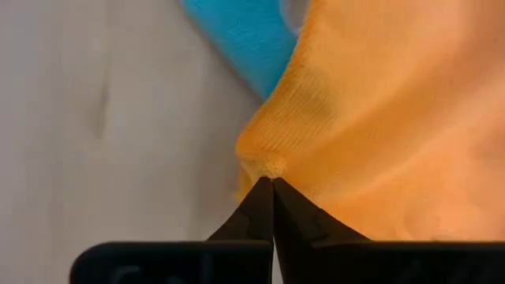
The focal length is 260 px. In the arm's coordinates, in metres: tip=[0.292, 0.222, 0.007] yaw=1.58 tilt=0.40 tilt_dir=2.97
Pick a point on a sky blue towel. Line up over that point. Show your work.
Sky blue towel: at (242, 24)
Spot straight below the gripper: (269, 182)
Error right in the picture: about -0.013 m
Error up in the picture: about 0.076 m
Picture right, in the arm's axes = (cos(yaw), sin(yaw)) = (cos(1.58), sin(1.58)) = (-0.009, 1.000)
Picture up, in the arm's axes = (-sin(yaw), cos(yaw)) = (-1.000, -0.009)
Move = error right * picture right + error up * picture up = -0.013 * (-0.009, 1.000) + 0.076 * (-1.000, -0.009) = (-0.076, -0.014) m
New position = tip + move = (0.292, 0.222) + (-0.076, -0.014) = (0.216, 0.208) m
Distance to move = sqrt((-0.076)^2 + (-0.014)^2) = 0.077 m
Lined up to begin with (within 0.02 m)? 0.077 >= 0.02, so no
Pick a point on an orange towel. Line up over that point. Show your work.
Orange towel: at (375, 128)
Spot straight below the gripper: (269, 182)
Error right in the picture: about 0.051 m
Error up in the picture: about 0.027 m
Picture right, in the arm's axes = (cos(yaw), sin(yaw)) = (cos(1.58), sin(1.58)) = (-0.009, 1.000)
Picture up, in the arm's axes = (-sin(yaw), cos(yaw)) = (-1.000, -0.009)
Move = error right * picture right + error up * picture up = 0.051 * (-0.009, 1.000) + 0.027 * (-1.000, -0.009) = (-0.027, 0.051) m
New position = tip + move = (0.292, 0.222) + (-0.027, 0.051) = (0.265, 0.273) m
Distance to move = sqrt((-0.027)^2 + 0.051^2) = 0.058 m
Lined up to begin with (within 0.02 m)? 0.058 >= 0.02, so no
